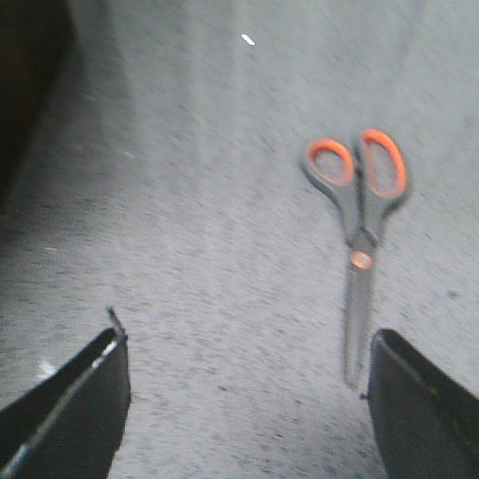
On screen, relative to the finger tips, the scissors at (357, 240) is higher.
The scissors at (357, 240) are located 22.2 centimetres from the end effector's fingertips.
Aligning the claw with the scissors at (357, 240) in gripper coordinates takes 7.0 centimetres to the right and 5.2 centimetres down.
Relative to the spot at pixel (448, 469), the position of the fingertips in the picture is higher.
